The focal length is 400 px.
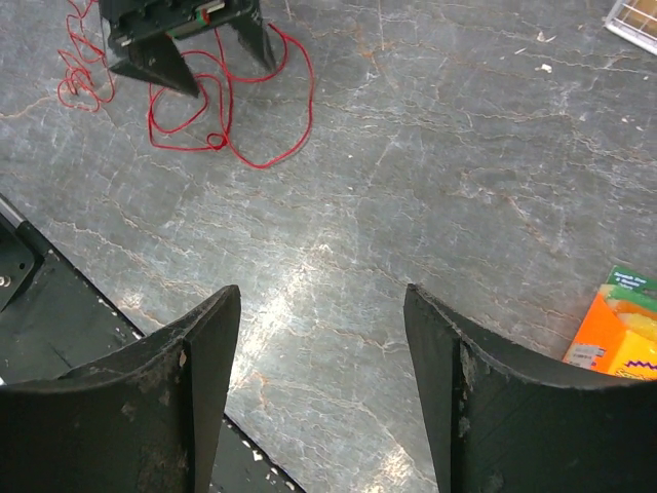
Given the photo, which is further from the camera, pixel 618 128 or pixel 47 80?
pixel 47 80

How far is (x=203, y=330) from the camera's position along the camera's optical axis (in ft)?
0.345

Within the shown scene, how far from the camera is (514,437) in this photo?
2.55 inches

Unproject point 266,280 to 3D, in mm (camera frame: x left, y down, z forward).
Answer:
(47, 26, 315)

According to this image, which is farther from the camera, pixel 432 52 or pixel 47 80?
pixel 47 80

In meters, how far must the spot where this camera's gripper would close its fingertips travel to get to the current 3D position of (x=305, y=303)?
0.158

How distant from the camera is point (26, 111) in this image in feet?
1.327

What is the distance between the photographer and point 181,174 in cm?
34.9

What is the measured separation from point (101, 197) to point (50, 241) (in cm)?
6.6

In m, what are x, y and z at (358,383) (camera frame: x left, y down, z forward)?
(-0.023, 0.098, 0.287)

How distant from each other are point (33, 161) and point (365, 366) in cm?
37.5

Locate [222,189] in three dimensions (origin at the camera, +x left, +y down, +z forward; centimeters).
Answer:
(8.8, -4.8, 33.7)

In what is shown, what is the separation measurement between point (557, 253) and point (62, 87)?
470 mm

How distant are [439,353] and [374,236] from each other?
0.198 meters

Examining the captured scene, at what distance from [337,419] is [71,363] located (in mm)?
236

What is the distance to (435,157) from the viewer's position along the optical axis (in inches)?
11.75

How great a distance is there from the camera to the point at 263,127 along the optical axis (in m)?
0.337

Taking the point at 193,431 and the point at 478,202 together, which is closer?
the point at 193,431

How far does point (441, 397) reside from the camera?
0.341 feet

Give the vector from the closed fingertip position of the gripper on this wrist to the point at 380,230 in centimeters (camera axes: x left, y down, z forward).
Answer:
(-4.2, -3.1, 15.1)

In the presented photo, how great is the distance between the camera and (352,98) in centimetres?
32.2

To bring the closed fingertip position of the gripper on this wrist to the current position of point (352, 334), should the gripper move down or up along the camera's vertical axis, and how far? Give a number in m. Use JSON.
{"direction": "down", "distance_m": 0.045}

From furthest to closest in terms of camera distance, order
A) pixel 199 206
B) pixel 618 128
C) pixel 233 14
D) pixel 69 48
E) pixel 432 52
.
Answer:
pixel 69 48, pixel 199 206, pixel 432 52, pixel 618 128, pixel 233 14

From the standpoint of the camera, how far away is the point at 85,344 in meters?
0.343

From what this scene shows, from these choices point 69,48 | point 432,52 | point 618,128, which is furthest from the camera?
point 69,48

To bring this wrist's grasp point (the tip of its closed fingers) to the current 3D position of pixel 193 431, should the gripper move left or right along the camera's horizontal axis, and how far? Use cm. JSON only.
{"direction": "left", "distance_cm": 3.0}

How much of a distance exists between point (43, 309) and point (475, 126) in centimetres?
39.9
